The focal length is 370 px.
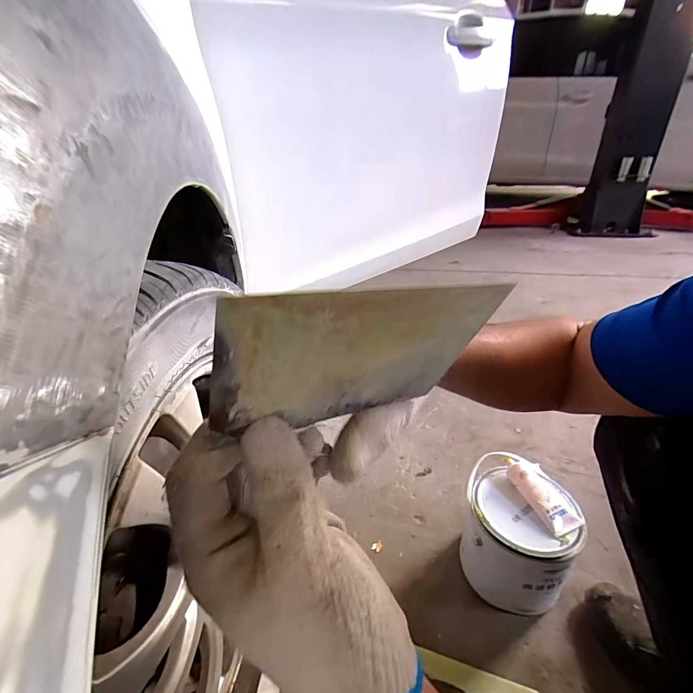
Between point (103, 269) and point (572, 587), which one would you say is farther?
point (572, 587)

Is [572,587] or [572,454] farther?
[572,454]

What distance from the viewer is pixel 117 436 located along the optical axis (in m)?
0.220

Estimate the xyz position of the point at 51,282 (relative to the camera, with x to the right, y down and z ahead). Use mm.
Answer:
(-77, -17, 98)

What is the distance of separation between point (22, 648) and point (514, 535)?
1.910ft

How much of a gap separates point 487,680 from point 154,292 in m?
0.638

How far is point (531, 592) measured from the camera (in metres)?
0.547

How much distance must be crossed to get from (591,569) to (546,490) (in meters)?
0.179

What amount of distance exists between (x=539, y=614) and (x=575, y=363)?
1.473ft

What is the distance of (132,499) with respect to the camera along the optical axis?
26.0cm

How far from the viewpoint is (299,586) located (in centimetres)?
13.3

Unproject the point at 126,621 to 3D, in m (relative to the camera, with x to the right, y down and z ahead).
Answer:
(-0.166, 0.207, 0.282)

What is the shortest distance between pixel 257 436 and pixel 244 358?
0.127 feet

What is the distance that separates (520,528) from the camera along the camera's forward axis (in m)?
0.537

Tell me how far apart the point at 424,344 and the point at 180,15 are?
640 mm

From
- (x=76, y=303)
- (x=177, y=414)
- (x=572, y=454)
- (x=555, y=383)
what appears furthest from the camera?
(x=572, y=454)

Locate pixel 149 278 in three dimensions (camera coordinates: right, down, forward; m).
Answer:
(-0.148, -0.051, 0.281)

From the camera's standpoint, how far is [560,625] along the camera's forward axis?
0.567 metres

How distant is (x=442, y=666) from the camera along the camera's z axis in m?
0.519

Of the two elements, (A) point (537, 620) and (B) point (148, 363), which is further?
(A) point (537, 620)

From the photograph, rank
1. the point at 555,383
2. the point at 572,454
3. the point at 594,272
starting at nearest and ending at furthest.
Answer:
the point at 555,383
the point at 572,454
the point at 594,272

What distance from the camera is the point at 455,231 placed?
131.3 centimetres

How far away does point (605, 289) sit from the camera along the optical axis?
71.29 inches
